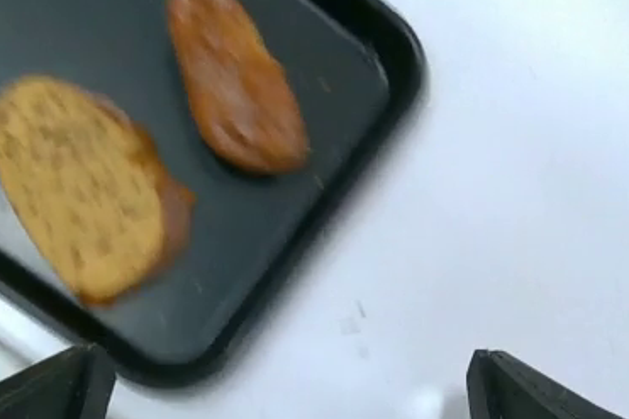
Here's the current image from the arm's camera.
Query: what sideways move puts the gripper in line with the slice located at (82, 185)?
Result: 10.4 cm to the left.
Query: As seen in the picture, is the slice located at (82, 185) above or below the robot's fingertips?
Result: Above.
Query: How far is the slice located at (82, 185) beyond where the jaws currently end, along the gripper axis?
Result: 15.4 cm.
